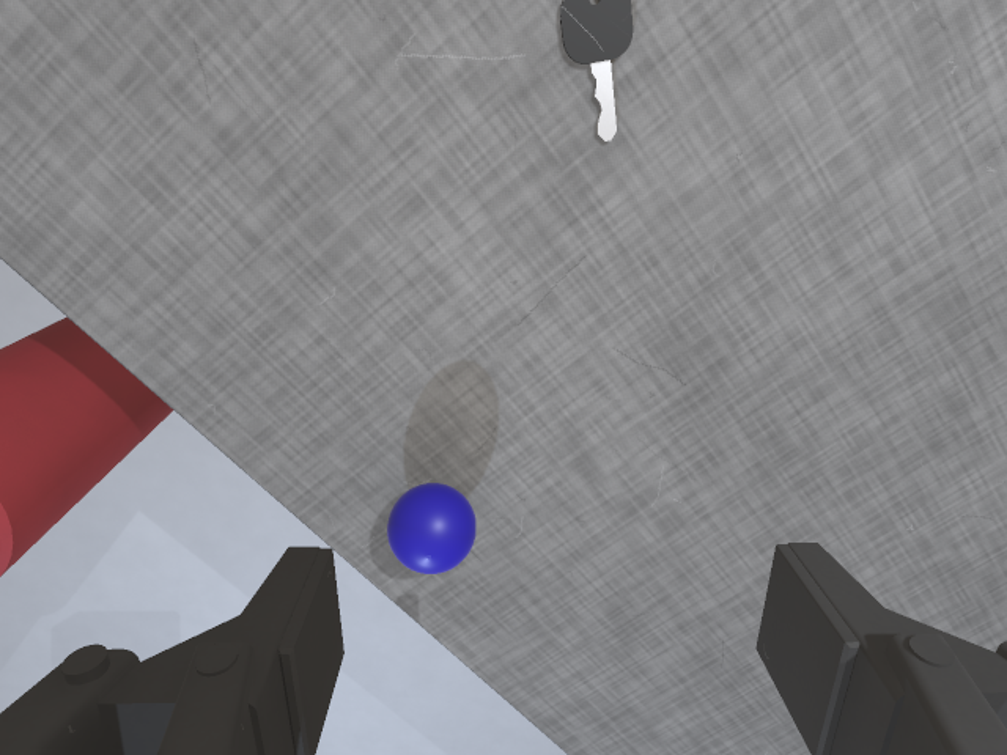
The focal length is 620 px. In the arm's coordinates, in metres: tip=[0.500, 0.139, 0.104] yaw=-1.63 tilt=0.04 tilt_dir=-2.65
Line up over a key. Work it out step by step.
Key: pixel (598, 46)
Where the gripper would land: (507, 305)
Error right in the picture ≈ 0.032 m
Error up in the picture ≈ 0.096 m
Picture right, in the arm's axes = (cos(yaw), sin(yaw)) = (cos(-1.63), sin(-1.63)) = (-0.059, -0.998)
Picture up, in the arm's axes = (-sin(yaw), cos(yaw)) = (0.998, -0.059)
Move = error right × picture right + error up × picture up = 0.032 × (-0.059, -0.998) + 0.096 × (0.998, -0.059) = (0.094, -0.038) m
Goal = tip + move = (0.500, 0.139) + (0.094, -0.038) = (0.594, 0.101) m
Distance to move = √(0.094² + (-0.038)²) = 0.101 m
Lined up already (within 0.02 m)? 0.101 ≥ 0.02, so no
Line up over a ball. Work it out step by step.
Ball: pixel (431, 529)
Where the gripper would land: (507, 305)
Error right in the picture ≈ -0.032 m
Error up in the picture ≈ -0.086 m
Picture right, in the arm's axes = (cos(yaw), sin(yaw)) = (cos(-1.63), sin(-1.63)) = (-0.059, -0.998)
Picture up, in the arm's axes = (-sin(yaw), cos(yaw)) = (0.998, -0.059)
Move = error right × picture right + error up × picture up = -0.032 × (-0.059, -0.998) + (-0.086) × (0.998, -0.059) = (-0.084, 0.037) m
Goal = tip + move = (0.500, 0.139) + (-0.084, 0.037) = (0.416, 0.176) m
Distance to move = √((-0.084)² + 0.037²) = 0.092 m
Lined up already (within 0.02 m)? 0.092 ≥ 0.02, so no
